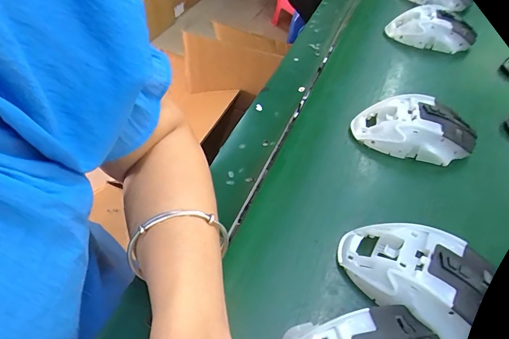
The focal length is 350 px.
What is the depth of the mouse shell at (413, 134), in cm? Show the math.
Endpoints: (352, 120), (476, 143)
True size ≈ 12.7 cm
Size in the image = √((476 − 352)² + (143 − 120)²) = 126 px
Depth = focal length × true size / size in the image = 350 × 12.7 / 126 = 35.3 cm
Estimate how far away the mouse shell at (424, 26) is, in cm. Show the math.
Endpoints: (387, 24), (475, 40)
True size ≈ 12.9 cm
Size in the image = √((475 − 387)² + (40 − 24)²) = 89 px
Depth = focal length × true size / size in the image = 350 × 12.9 / 89 = 50.7 cm
